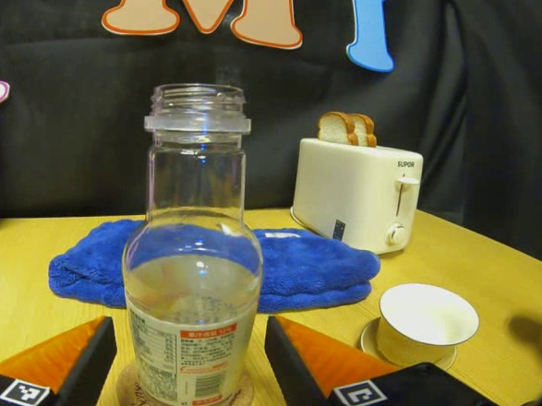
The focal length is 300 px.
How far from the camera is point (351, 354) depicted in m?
0.109

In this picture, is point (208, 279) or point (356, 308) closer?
point (208, 279)

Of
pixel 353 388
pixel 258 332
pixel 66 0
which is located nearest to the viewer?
pixel 353 388

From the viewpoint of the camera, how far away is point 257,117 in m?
0.489

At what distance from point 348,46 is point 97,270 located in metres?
0.614

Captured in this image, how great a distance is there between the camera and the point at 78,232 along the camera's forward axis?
0.356 meters

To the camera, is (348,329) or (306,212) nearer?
(348,329)

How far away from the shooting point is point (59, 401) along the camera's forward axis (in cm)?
5.4

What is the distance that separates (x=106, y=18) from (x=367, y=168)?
43.3cm

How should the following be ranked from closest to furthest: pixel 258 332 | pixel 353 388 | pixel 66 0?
pixel 353 388, pixel 258 332, pixel 66 0

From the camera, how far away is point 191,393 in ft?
0.340

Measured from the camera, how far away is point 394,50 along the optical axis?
57.9 cm

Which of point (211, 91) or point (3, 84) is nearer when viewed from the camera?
point (211, 91)

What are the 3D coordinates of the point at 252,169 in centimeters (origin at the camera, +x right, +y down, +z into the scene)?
(-3.2, -6.8, 52.4)

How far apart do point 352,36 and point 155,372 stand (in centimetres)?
66.8

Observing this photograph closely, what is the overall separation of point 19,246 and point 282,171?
0.456 metres

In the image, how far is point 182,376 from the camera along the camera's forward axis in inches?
3.88

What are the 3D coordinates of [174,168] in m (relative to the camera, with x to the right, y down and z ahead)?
(-0.030, -0.012, 0.088)

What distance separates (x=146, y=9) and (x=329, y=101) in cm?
37.6

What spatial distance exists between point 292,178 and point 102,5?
0.477m

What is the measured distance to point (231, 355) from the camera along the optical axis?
0.349 ft

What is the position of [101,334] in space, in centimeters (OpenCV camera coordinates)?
(-7.3, 7.1, 10.7)

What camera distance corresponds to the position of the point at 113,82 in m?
0.351
